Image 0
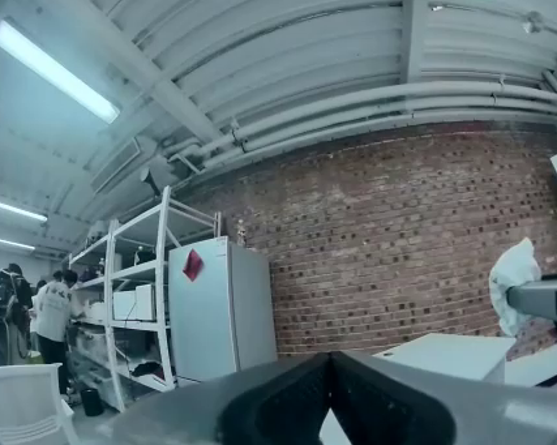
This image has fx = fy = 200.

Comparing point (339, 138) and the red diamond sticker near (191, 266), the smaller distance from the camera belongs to the red diamond sticker near (191, 266).
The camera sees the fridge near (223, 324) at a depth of 97 centimeters.
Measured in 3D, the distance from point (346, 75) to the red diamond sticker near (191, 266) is 187 centimeters.
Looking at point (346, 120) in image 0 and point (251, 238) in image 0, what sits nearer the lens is point (346, 120) in image 0.
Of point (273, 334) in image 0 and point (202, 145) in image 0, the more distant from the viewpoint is point (202, 145) in image 0.
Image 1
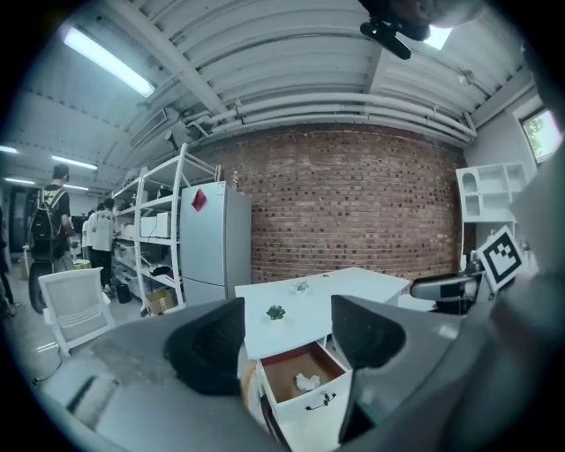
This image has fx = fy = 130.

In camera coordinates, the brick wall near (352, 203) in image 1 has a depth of 130 centimeters.
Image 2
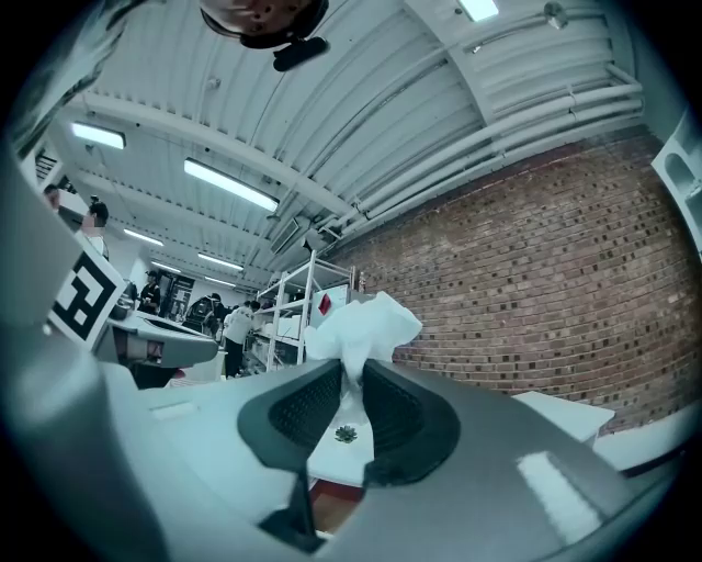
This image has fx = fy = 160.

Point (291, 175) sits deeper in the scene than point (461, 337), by 59 centimeters.
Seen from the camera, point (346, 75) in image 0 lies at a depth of 144 centimeters.
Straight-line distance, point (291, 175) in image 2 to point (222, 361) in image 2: 195 centimeters.
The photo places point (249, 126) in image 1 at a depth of 139 centimeters.
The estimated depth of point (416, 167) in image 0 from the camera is 132 centimeters.
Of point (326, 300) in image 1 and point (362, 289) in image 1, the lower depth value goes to point (326, 300) in image 1.
